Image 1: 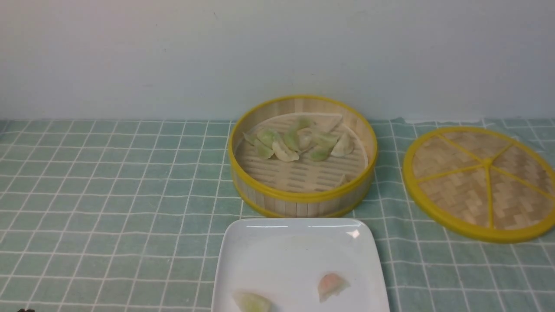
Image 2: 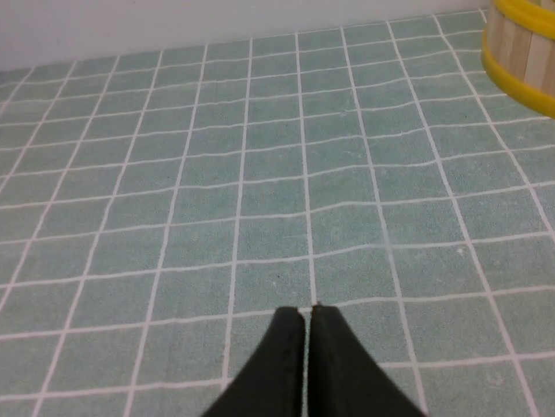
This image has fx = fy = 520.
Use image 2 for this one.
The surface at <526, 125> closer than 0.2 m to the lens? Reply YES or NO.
NO

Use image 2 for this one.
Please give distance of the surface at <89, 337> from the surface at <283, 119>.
0.228 m

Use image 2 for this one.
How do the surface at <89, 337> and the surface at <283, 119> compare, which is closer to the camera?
The surface at <89, 337>

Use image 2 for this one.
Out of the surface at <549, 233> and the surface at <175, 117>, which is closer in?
The surface at <549, 233>

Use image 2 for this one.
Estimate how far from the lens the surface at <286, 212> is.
0.348 m

